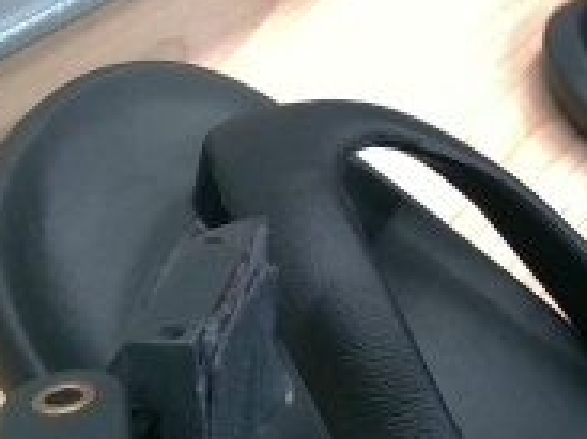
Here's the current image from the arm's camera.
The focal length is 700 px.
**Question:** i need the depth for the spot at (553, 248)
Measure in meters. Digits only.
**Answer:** 0.195

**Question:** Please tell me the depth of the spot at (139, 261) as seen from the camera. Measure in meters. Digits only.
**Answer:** 0.189

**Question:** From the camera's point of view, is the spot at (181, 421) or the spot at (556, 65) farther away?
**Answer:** spot at (556, 65)

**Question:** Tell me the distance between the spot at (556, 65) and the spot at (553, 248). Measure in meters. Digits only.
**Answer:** 0.093

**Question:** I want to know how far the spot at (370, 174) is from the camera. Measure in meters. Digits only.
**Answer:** 0.213

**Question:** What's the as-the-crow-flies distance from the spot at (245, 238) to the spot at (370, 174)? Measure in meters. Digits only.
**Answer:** 0.122

